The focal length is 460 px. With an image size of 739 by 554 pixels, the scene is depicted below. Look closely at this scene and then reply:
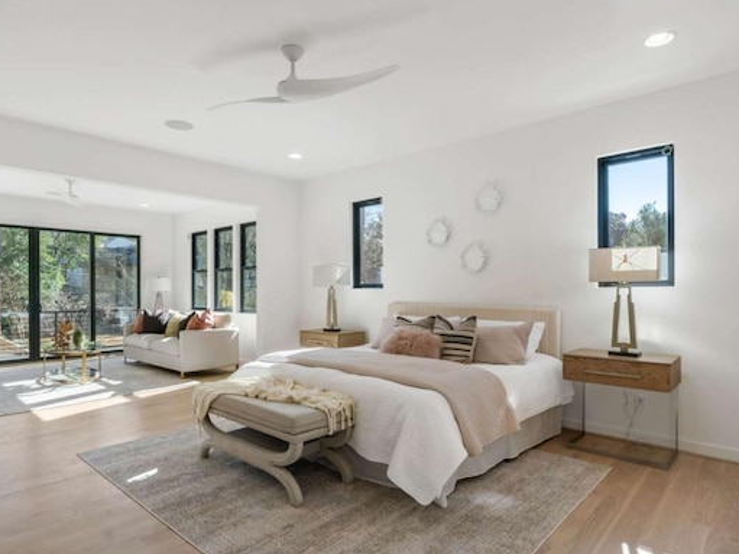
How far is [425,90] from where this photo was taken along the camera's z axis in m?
3.53

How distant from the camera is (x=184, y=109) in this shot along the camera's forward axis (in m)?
3.89

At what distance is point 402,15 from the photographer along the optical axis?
2.57 m

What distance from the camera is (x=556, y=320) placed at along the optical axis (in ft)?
13.0

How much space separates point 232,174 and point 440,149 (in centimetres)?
258

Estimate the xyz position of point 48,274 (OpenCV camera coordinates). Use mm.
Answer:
(-5257, -42, 7683)

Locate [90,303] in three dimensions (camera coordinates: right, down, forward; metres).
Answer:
(-4.82, 0.46, 8.09)

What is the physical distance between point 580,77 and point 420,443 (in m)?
2.75

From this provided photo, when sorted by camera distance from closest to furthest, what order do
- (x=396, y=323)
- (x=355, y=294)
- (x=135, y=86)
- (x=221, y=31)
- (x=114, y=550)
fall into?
1. (x=114, y=550)
2. (x=221, y=31)
3. (x=135, y=86)
4. (x=396, y=323)
5. (x=355, y=294)

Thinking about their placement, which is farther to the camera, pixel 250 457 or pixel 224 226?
pixel 224 226

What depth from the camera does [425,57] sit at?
3.02 meters

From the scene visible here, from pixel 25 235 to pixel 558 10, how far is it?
27.0 ft

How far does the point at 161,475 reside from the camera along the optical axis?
2971mm

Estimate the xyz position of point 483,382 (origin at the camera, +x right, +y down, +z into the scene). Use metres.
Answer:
(0.73, 0.68, 2.94)

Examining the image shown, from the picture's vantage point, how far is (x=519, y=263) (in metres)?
4.29

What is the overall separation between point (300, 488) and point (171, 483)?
813 mm

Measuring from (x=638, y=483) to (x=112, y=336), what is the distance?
27.5 ft

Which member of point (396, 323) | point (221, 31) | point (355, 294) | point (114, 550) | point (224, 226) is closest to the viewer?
point (114, 550)

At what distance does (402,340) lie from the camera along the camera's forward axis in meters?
3.81

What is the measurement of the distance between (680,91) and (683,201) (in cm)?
82

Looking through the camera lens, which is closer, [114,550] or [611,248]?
[114,550]

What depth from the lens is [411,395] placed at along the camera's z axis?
2638 millimetres

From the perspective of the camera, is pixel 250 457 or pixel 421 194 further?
pixel 421 194
